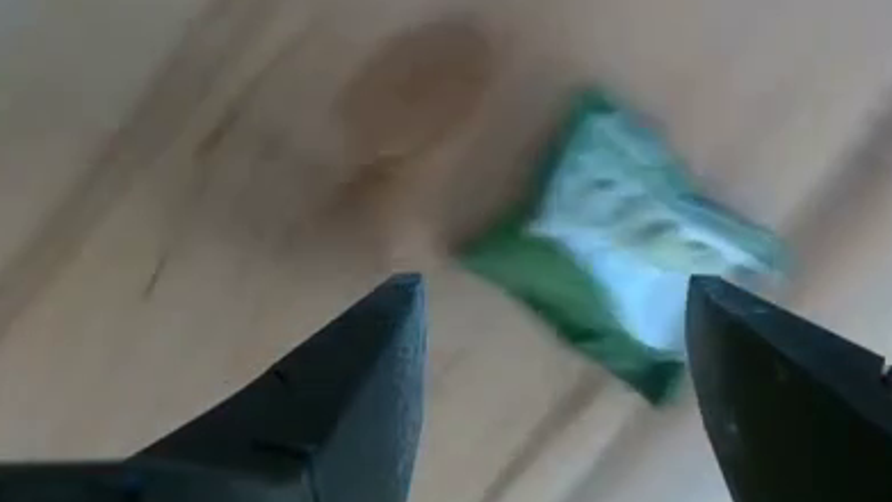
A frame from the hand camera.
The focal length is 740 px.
move needed by the fingertips to reach the green packet, gripper frame
=> Right 6 millimeters, up 4 millimeters, forward 9 millimeters
